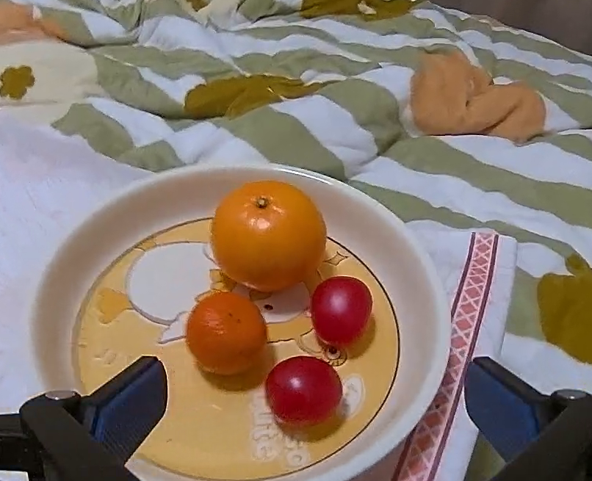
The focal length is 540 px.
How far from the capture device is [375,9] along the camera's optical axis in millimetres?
1106

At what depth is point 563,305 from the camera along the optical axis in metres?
0.440

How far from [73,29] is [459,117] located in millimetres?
714

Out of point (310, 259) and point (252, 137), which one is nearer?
point (310, 259)

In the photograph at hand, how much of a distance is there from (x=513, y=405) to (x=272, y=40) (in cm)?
91.7

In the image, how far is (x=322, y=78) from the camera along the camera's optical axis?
32.76 inches

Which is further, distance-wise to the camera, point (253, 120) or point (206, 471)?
point (253, 120)

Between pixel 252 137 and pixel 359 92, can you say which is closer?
pixel 252 137

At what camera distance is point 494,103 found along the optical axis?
0.775m

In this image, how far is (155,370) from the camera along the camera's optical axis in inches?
4.84

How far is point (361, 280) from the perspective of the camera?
29.6cm

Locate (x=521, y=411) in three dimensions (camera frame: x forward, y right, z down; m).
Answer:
(0.103, 0.046, 0.035)

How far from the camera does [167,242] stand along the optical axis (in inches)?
12.28

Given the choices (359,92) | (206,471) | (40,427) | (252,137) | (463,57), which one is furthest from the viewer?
(463,57)

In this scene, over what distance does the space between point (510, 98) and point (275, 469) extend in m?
0.727

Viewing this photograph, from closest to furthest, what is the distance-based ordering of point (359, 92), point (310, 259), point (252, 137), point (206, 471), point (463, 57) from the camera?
point (206, 471)
point (310, 259)
point (252, 137)
point (359, 92)
point (463, 57)

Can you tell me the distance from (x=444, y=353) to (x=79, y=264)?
0.189m

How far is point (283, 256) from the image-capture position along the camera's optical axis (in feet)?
0.866

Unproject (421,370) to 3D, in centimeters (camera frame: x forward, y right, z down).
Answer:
(23.5, 5.5, 5.8)

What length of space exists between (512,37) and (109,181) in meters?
0.967

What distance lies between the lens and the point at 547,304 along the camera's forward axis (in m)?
0.447

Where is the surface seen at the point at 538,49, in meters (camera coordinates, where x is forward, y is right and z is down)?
(1.011, 0.501, -0.396)

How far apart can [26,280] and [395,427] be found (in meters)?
0.220
